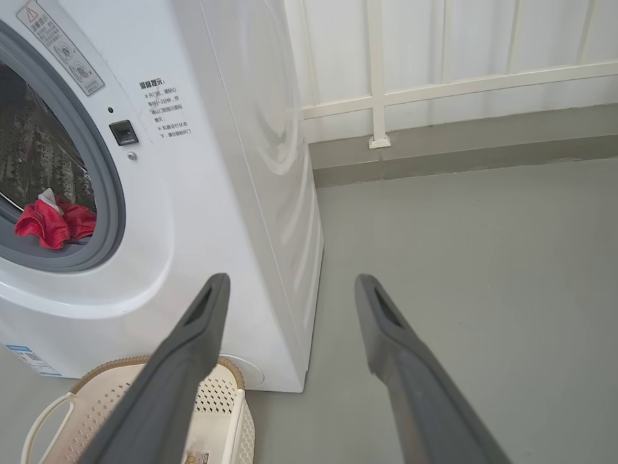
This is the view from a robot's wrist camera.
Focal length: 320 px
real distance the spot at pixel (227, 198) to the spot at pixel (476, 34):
0.859 m.
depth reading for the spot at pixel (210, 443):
0.441 m.
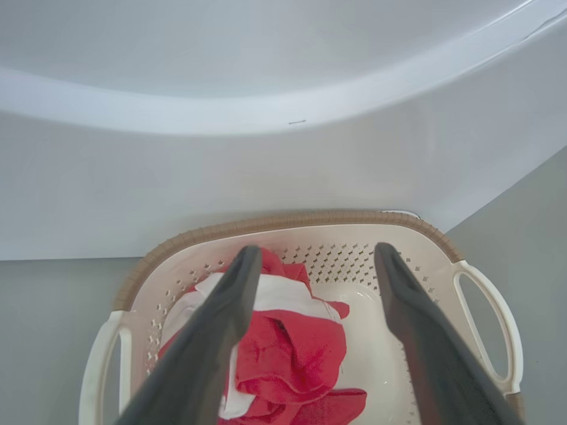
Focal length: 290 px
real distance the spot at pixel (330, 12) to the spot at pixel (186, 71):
0.070 m.
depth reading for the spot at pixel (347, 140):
0.162 m.
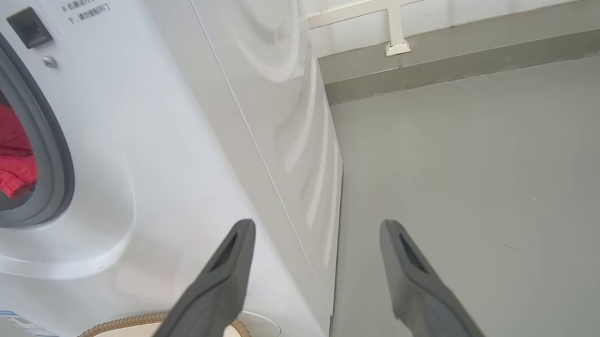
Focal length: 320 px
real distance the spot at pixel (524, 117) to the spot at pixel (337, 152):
0.359 m.
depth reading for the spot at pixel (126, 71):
0.175 m.
